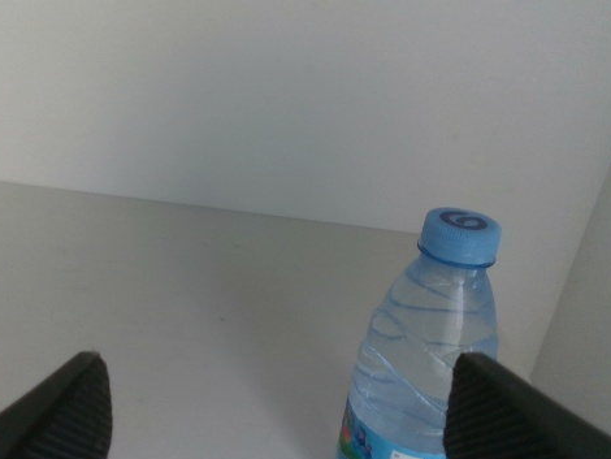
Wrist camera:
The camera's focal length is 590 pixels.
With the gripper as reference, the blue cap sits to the right.
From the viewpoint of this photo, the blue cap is 23.4 cm away.
